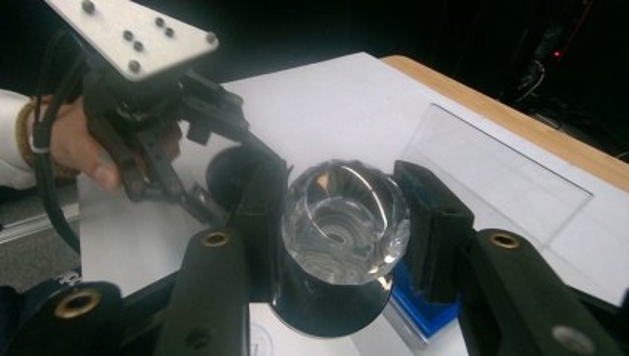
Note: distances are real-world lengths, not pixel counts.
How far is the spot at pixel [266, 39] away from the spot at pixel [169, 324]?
119.2 centimetres.
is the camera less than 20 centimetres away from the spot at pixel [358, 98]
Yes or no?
No.
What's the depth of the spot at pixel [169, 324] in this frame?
5.0 centimetres.
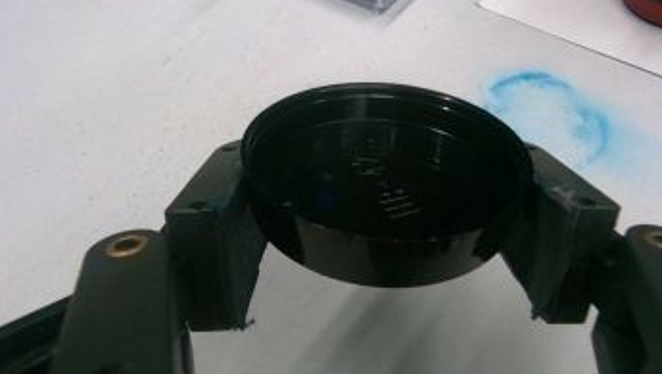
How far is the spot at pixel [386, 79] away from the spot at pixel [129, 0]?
15.3 centimetres.
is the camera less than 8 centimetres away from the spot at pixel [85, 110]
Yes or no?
No.
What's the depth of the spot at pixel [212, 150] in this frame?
17.0 centimetres.
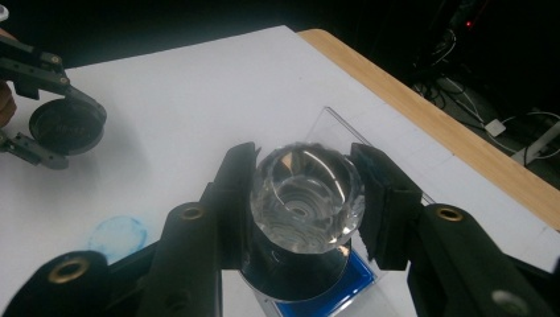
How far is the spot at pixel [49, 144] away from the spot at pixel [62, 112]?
3.2 centimetres.
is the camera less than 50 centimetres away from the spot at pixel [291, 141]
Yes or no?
Yes.
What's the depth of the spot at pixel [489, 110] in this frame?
166.9 centimetres.
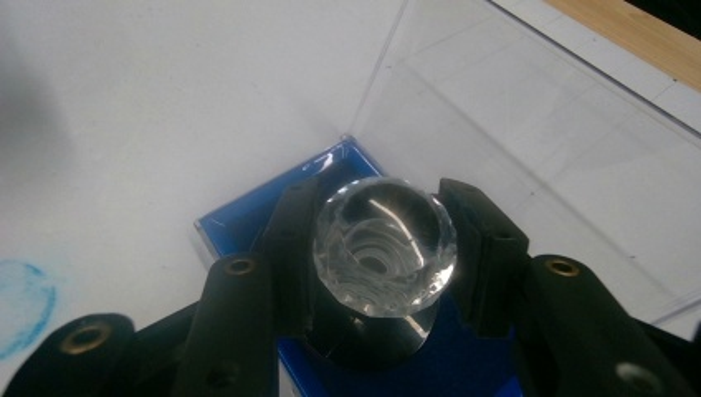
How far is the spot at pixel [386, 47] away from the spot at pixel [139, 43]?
16.7 centimetres.
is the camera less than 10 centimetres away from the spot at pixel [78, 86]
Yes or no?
No.
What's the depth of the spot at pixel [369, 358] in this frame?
9.8 centimetres.
